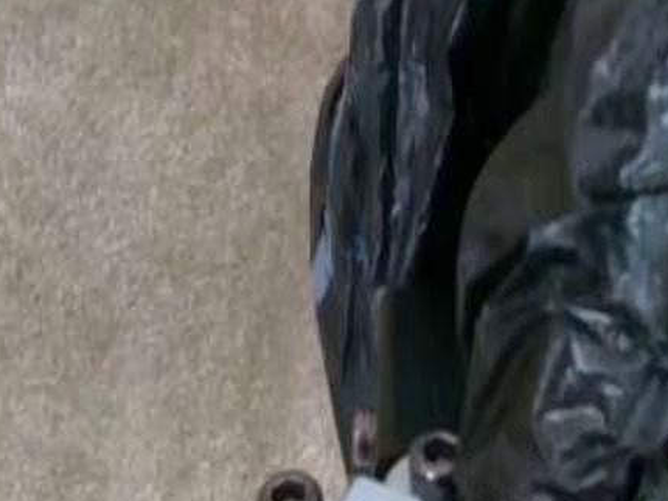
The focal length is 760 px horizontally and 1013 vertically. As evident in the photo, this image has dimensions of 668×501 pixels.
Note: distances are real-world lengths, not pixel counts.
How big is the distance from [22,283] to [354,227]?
247mm

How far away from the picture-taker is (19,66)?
1.097 feet

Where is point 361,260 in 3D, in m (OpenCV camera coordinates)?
(0.005, 0.001, 0.124)

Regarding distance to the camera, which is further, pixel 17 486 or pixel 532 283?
pixel 17 486

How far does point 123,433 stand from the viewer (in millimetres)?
355

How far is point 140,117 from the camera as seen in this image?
14.16 inches

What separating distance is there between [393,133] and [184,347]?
27.2 centimetres

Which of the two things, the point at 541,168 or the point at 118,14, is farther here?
the point at 118,14

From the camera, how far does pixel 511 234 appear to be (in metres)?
0.081

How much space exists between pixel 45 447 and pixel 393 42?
0.902ft

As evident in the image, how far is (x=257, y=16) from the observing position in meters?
0.390

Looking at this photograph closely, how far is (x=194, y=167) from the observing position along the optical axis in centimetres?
37.3

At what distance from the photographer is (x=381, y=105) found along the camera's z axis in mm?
116

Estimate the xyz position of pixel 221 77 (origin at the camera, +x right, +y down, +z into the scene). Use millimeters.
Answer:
(-54, -63, 380)

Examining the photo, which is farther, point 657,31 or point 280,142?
point 280,142

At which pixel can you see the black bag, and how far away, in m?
[586, 100], 0.075 m

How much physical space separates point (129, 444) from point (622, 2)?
317 millimetres

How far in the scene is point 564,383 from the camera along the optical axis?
76 millimetres
